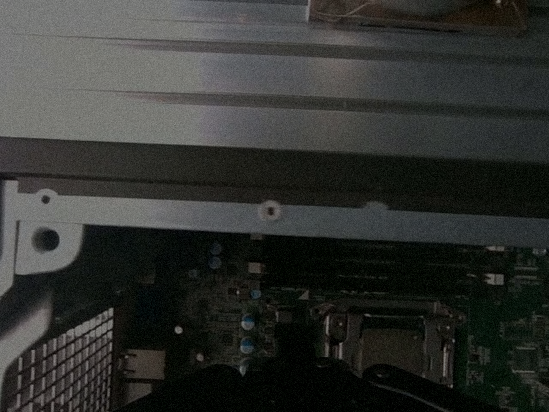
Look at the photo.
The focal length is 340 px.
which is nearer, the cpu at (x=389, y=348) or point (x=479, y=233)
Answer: point (x=479, y=233)
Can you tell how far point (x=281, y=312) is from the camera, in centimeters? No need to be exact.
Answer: 22 centimetres
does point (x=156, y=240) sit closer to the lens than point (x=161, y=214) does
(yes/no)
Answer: no
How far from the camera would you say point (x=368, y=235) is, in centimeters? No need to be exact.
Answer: 8 centimetres
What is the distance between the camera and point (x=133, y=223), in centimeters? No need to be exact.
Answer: 8 centimetres
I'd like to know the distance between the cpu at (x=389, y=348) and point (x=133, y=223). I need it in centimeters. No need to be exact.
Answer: 20 centimetres
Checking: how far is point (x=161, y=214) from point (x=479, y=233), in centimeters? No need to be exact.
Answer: 7 centimetres
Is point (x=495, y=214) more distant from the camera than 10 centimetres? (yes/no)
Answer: no
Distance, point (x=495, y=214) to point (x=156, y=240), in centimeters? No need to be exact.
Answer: 14 centimetres
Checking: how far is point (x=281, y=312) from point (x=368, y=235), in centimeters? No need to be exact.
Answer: 15 centimetres
